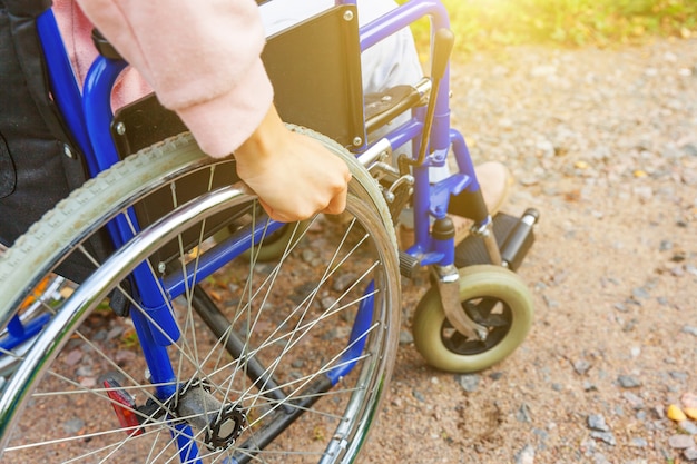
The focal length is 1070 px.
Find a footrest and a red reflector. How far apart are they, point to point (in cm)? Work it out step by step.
Footrest: at (506, 239), depth ≈ 178.3 cm
Red reflector: at (124, 407), depth ≈ 118.1 cm
Gap in the image plane ≈ 54.1 cm
Depth gap = 178.3 - 118.1 = 60.2 cm
Distance = √(gap in the image plane² + depth gap²) = √(54.1² + 60.2²) = 80.9 cm
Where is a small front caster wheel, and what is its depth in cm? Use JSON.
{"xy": [483, 308], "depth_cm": 163.8}
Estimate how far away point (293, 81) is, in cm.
114.9
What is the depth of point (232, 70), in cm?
91.2
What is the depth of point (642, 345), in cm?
170.0
